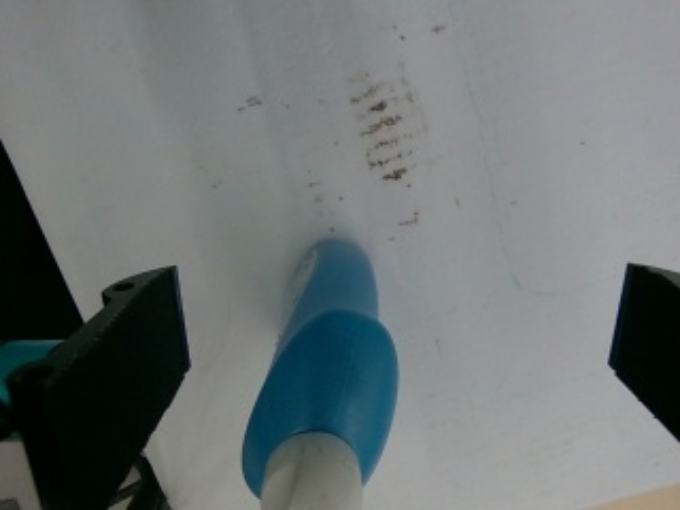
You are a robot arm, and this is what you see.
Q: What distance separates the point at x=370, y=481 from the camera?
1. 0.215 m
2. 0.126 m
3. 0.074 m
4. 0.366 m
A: 4.
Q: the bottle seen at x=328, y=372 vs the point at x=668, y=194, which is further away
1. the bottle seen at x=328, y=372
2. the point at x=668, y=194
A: 2.
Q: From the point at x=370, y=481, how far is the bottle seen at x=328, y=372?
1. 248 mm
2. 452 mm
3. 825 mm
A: 1.
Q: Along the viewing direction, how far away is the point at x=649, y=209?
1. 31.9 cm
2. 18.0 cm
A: 1.
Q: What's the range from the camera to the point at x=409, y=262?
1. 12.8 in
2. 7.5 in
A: 1.
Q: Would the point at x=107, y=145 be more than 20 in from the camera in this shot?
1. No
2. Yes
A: 1.
